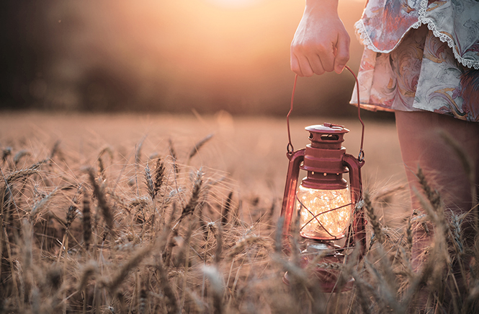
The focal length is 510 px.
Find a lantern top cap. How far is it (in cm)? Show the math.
Location: (327, 128)
Endpoints: (305, 128), (348, 130)
Span in pixels = sqrt((348 - 305)**2 + (130 - 128)**2) = 43 px
Real span ~ 6.2 cm
Depth = focal length * real span / span in pixels = 510 * 6.2 / 43 = 73.5 cm
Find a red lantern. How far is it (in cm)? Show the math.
Location: (324, 201)
Endpoints: (321, 124), (328, 291)
Span in pixels = sqrt((328 - 321)**2 + (291 - 124)**2) = 167 px
Real span ~ 24.2 cm
Depth = focal length * real span / span in pixels = 510 * 24.2 / 167 = 73.9 cm
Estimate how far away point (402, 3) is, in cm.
72.5
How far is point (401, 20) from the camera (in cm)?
72.2
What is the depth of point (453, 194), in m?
0.742
